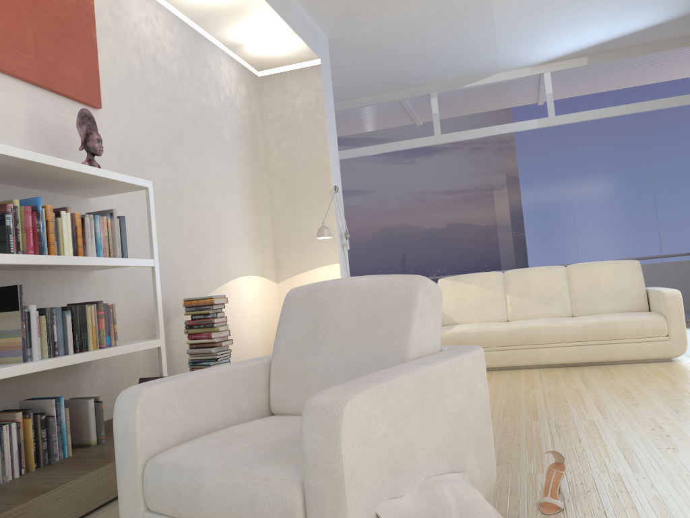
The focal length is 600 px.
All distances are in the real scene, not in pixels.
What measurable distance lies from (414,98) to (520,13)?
2525mm

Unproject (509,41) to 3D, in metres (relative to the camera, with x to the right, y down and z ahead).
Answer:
(1.96, -2.60, 7.15)

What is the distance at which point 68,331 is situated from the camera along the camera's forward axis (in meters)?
2.83

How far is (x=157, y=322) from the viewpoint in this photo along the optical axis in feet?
11.4

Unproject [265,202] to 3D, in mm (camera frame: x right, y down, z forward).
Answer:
(-831, -598, 6272)

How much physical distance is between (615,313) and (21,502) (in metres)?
4.73

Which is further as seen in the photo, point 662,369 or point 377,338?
point 662,369

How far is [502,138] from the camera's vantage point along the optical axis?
8232mm

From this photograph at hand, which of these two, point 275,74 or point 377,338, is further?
point 275,74

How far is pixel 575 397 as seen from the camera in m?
3.78

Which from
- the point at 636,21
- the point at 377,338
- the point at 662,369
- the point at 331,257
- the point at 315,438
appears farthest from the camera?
the point at 636,21

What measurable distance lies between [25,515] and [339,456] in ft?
4.76

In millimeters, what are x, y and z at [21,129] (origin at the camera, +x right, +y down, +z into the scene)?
(-1741, -694, 3212)

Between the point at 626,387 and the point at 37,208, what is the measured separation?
3.65 metres

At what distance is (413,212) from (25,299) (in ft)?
37.2

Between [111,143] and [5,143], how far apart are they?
873 mm

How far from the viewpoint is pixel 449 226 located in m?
14.3

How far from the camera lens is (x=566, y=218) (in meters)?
7.98

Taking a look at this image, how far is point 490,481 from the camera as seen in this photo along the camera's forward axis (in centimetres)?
196

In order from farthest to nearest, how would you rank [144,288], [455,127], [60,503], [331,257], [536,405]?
[455,127] → [331,257] → [144,288] → [536,405] → [60,503]

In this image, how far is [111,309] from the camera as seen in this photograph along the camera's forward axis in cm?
316

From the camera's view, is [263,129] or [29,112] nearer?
[29,112]

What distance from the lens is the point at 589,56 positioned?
790cm
